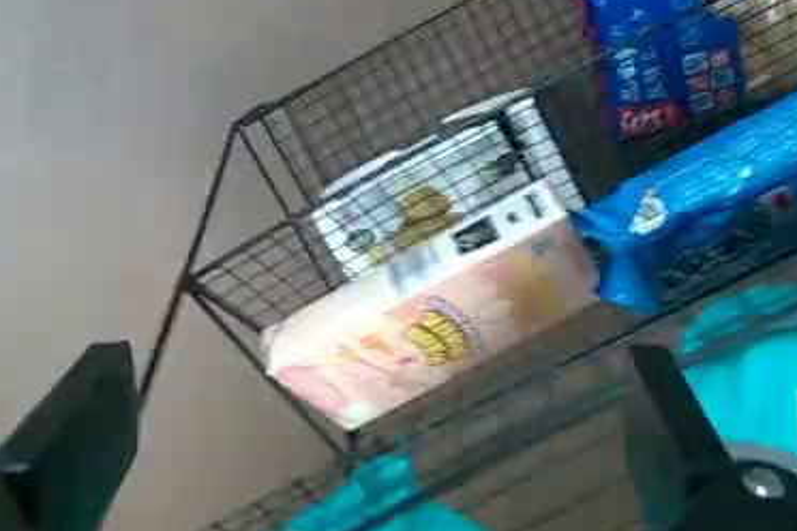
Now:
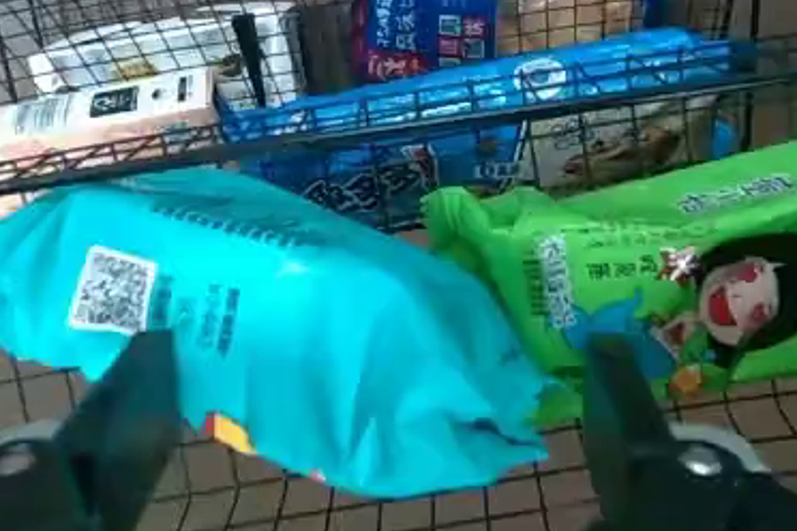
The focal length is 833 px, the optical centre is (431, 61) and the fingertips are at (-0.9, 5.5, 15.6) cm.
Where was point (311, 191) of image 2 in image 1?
[678, 263]
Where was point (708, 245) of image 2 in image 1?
out of view
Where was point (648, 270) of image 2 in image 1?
out of view
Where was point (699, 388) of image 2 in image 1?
out of view
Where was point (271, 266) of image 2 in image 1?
out of view
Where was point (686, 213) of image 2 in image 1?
out of view
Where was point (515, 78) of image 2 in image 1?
out of view
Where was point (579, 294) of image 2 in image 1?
out of view
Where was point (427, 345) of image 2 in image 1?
out of view
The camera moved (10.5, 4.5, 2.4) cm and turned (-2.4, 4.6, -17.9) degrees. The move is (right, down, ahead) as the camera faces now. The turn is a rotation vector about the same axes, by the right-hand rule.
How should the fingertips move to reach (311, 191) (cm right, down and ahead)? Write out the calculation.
Match in image 1: (678, 263)
Lens distortion: small
With the camera's turn undone = (678, 263) rotated by (2.4, -4.6, 17.9) degrees = (540, 278)
Shift in x = 540 − 311 = 229 px
Pixels from centre = 540 − 431 = 109 px
Depth = (focal length × move right − pixels from centre × move ahead) / shift = (833 × 10.5 − 109 × 2.4) / 229 = (8746.5 − 261.6) / 229 = 8484.9 / 229 = 37.1 cm
Right of the camera = (x − centre x) × depth / focal length = (311 − 431) × 37.1 / 833 = -5.3 cm
Down from the camera = (y − centre y) × depth / focal length = (191 − 61) × 37.1 / 833 = 5.8 cm
From the fingertips = (right, down, depth) − fingertips = (-5.3, 5.8, 37.1) − (-0.9, 5.5, 15.6) = (-4.4, 0.3, 21.5) cm
Is that point where the fingertips would close? no
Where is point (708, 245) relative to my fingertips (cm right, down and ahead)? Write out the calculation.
Match in image 1: out of view, so can't triangulate
Depth ≈ 16.4 cm
Right of the camera = (x − centre x) × depth / focal length = (708 − 431) × 16.4 / 833 = 5.5 cm
Down from the camera = (y − centre y) × depth / focal length = (245 − 61) × 16.4 / 833 = 3.6 cm
From the fingertips = (right, down, depth) − fingertips = (5.5, 3.6, 16.4) − (-0.9, 5.5, 15.6) = (6.4, -1.9, 0.8) cm
Is that point where the fingertips would close? no
